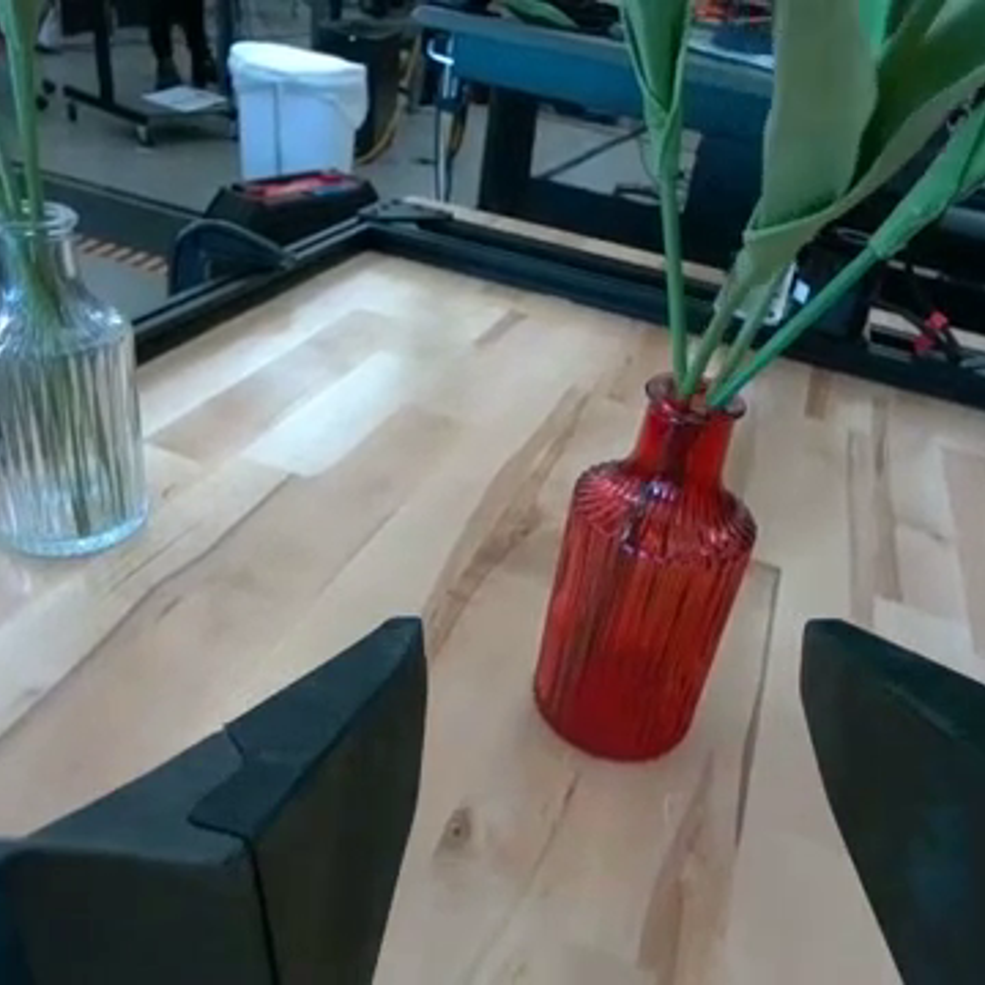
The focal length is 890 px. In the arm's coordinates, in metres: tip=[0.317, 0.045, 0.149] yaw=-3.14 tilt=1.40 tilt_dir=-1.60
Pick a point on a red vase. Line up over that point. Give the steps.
Red vase: pixel (647, 592)
Where the gripper would land: below the picture
Gap right in the picture ≈ 0.035 m
Gap up in the picture ≈ 0.132 m
Picture right, in the arm's axes = (cos(yaw), sin(yaw)) = (cos(-3.14), sin(-3.14)) = (-1.000, -0.002)
Picture up, in the arm's axes = (-sin(yaw), cos(yaw)) = (0.002, -1.000)
Move = gap right × picture right + gap up × picture up = 0.035 × (-1.000, -0.002) + 0.132 × (0.002, -1.000) = (-0.035, -0.132) m
New position = tip + move = (0.317, 0.045) + (-0.035, -0.132) = (0.282, -0.087) m
Distance to move = √((-0.035)² + (-0.132)²) = 0.137 m
Lined up before the move (within 0.02 m)? 0.137 ≥ 0.02, so no
